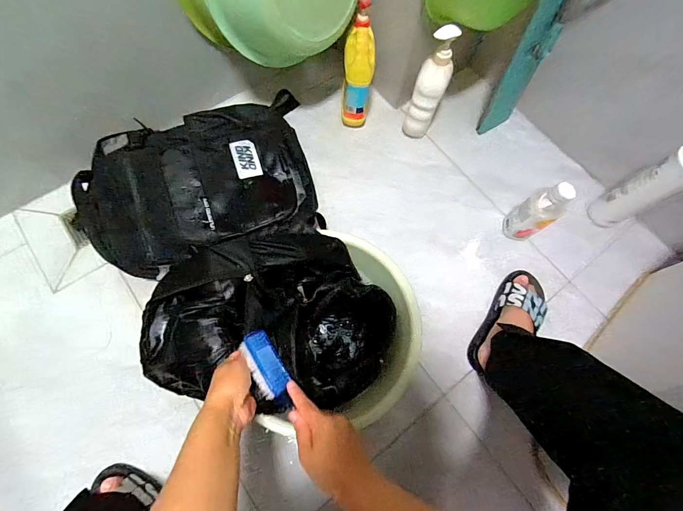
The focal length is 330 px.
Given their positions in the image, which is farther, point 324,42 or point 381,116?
point 381,116

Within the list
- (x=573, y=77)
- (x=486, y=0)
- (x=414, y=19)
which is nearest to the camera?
(x=486, y=0)

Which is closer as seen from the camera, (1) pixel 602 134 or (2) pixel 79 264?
(2) pixel 79 264

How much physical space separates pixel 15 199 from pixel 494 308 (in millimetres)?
1126

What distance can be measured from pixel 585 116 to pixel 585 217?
0.885 feet

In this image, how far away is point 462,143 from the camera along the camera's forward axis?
3.132 ft

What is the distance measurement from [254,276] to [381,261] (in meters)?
0.24

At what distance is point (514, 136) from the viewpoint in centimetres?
92.6

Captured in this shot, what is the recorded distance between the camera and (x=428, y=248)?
0.80 meters

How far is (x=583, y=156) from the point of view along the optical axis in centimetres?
91.3

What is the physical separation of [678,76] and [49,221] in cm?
141.5

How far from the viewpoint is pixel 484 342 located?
0.70 metres

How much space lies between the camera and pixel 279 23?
23.79 inches

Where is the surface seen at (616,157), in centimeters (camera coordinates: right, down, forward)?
(71.0, -25.3, 84.9)

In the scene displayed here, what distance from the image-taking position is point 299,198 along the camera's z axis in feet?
2.48

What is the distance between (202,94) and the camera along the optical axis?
35.87 inches

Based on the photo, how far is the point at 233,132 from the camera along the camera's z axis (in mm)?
781

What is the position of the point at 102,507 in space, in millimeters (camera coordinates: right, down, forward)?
(-348, 368, 480)

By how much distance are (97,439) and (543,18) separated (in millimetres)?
1227

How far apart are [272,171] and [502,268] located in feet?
1.98

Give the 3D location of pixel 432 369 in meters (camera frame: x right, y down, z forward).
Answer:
(0.197, 0.247, 0.714)

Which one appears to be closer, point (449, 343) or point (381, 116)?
point (449, 343)

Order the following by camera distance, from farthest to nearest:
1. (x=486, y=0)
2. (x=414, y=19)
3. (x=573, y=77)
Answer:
(x=573, y=77) → (x=414, y=19) → (x=486, y=0)
